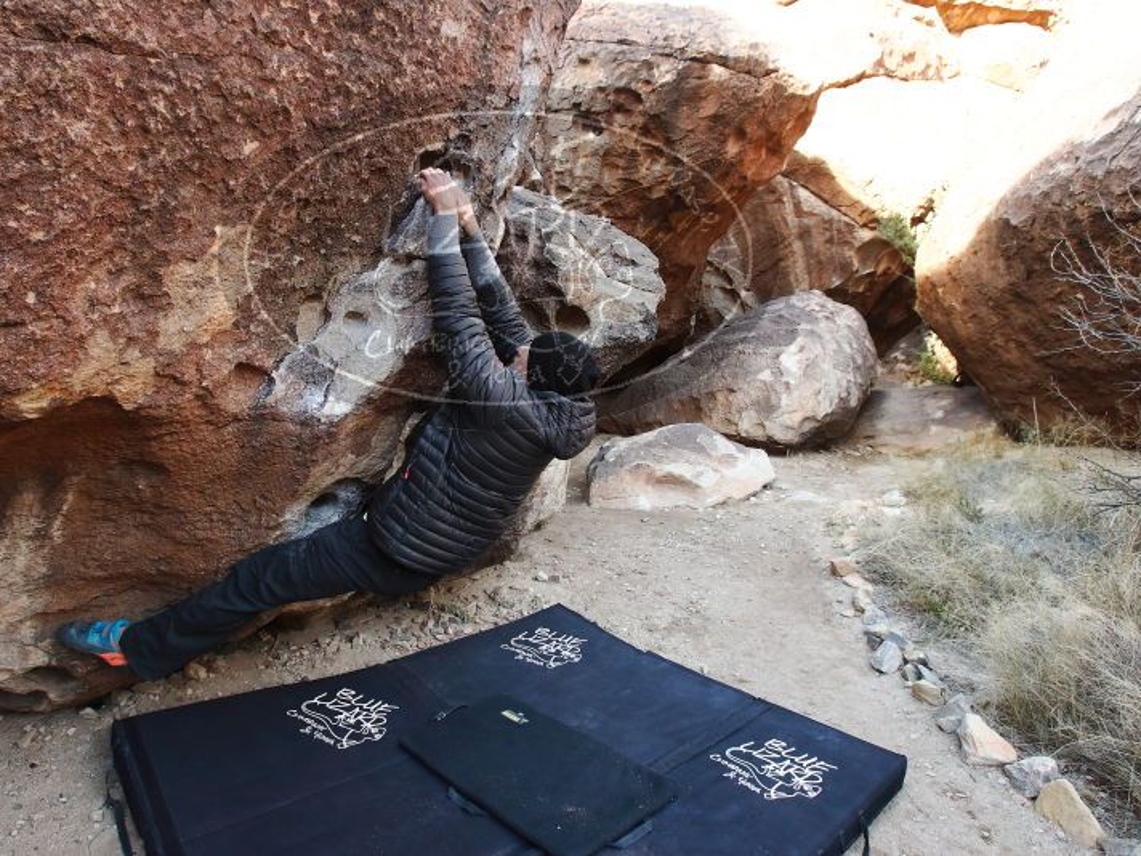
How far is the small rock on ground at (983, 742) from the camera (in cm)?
242.6
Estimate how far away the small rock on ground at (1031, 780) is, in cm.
230.5
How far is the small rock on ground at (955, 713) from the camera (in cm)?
259.6
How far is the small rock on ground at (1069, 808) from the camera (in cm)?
216.4
